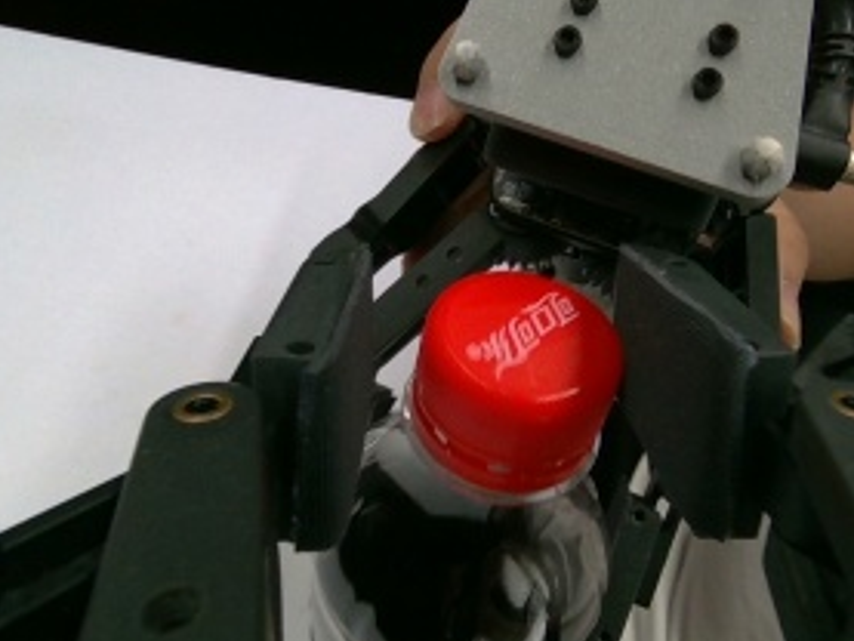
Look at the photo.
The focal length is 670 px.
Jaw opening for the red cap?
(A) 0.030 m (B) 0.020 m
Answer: A
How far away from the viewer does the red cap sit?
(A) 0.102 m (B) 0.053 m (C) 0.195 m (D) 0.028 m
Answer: A
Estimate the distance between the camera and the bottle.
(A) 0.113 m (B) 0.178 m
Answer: A
